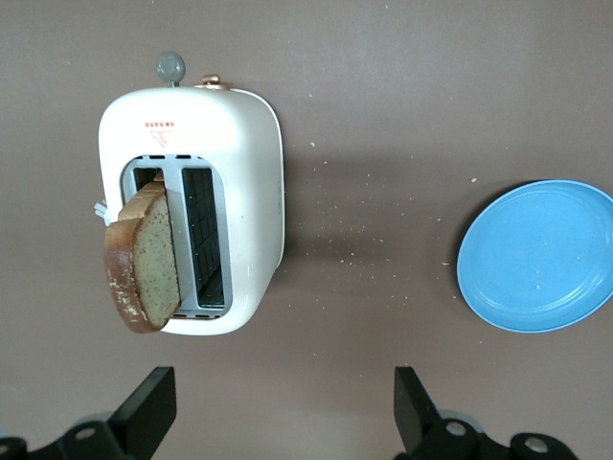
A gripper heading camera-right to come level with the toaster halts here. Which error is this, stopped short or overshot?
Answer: Overshot
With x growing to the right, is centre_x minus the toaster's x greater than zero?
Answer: Yes
